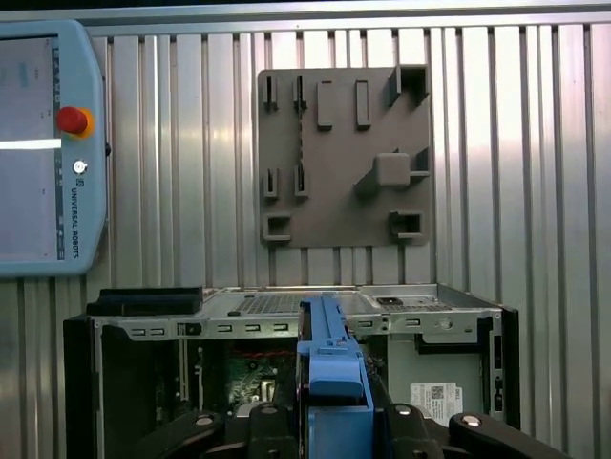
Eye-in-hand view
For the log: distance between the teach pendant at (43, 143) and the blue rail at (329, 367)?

18.0 inches

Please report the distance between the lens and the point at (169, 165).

18.3 inches

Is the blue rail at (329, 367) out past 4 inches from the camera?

yes

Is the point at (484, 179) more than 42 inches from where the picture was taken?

no

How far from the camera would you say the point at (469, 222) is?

18.3 inches

